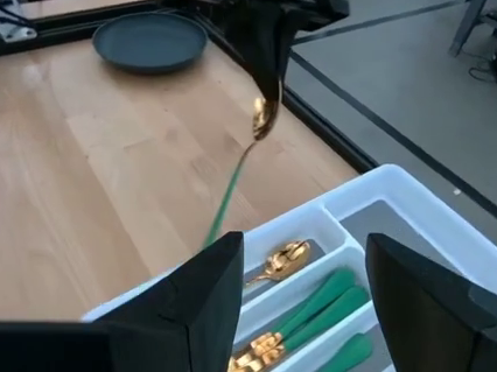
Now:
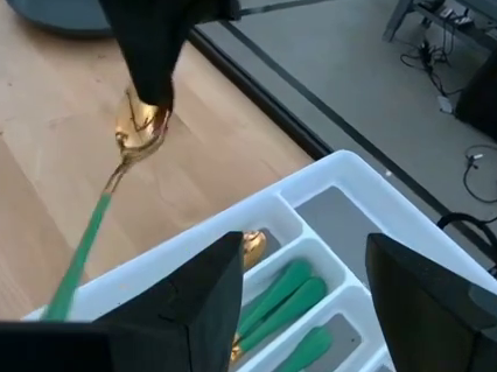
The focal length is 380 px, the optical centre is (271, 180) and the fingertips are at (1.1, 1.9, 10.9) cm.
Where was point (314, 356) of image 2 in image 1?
[356, 360]
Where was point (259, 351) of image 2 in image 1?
[302, 352]
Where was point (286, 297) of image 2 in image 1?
[329, 303]
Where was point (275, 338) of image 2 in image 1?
[318, 341]
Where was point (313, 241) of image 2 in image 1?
[354, 250]
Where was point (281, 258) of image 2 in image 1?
[325, 266]
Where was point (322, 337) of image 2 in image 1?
[365, 343]
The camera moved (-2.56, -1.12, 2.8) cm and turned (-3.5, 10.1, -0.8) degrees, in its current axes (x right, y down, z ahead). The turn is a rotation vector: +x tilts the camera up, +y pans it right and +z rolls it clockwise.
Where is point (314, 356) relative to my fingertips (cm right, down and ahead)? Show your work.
Match in image 1: (356, 360)
Lens distortion: small
Without the rotation = (356, 360) rotated by (3.5, -10.1, 0.8) degrees = (284, 329)
Disparity in x = 284 - 314 = -30 px
Pixels from centre = 284 - 271 = 13 px
Depth = (focal length * move right - pixels from centre * move ahead) / disparity = (380 * (-2.56) - 13 * 2.8) / (-30) = (-972.8 - 36.4) / (-30) = -1009.2 / (-30) = 33.6 cm
Right of the camera = (x - centre x) * depth / focal length = (314 - 271) * 33.6 / 380 = 3.8 cm
Down from the camera = (y - centre y) * depth / focal length = (356 - 180) * 33.6 / 380 = 15.6 cm
From the fingertips = (right, down, depth) - fingertips = (3.8, 15.6, 33.6) - (1.1, 1.9, 10.9) = (2.7, 13.7, 22.7) cm
Is that point where the fingertips would close? no
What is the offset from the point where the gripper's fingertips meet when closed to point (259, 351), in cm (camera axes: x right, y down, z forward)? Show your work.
Match in image 1: (302, 352)
Lens distortion: small
Without the rotation = (302, 352) rotated by (3.5, -10.1, 0.8) degrees = (233, 325)
Disparity in x = 233 - 259 = -26 px
Pixels from centre = 233 - 271 = -38 px
Depth = (focal length * move right - pixels from centre * move ahead) / disparity = (380 * (-2.56) - (-38) * 2.8) / (-26) = (-972.8 - (-106.4)) / (-26) = -866.4 / (-26) = 33.3 cm
Right of the camera = (x - centre x) * depth / focal length = (259 - 271) * 33.3 / 380 = -1.1 cm
Down from the camera = (y - centre y) * depth / focal length = (351 - 180) * 33.3 / 380 = 15.0 cm
From the fingertips = (right, down, depth) - fingertips = (-1.1, 15.0, 33.3) - (1.1, 1.9, 10.9) = (-2.2, 13.1, 22.4) cm
Is that point where the fingertips would close? no
